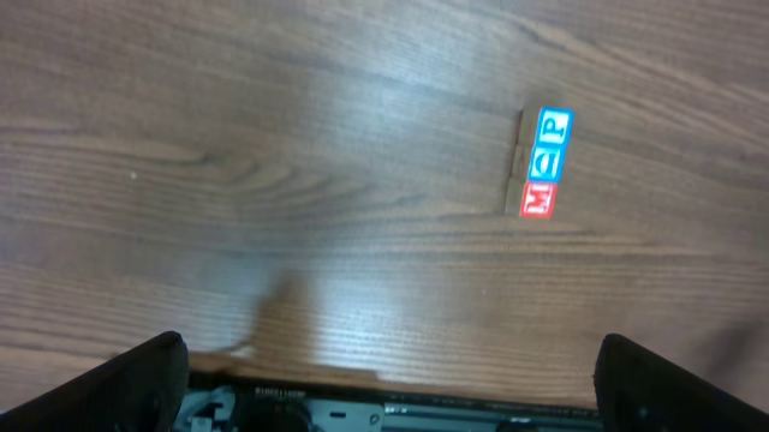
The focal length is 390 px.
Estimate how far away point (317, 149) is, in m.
0.325
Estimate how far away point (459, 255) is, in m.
0.371
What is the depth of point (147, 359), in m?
0.079
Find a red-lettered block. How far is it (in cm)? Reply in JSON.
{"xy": [537, 199], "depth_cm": 33.4}
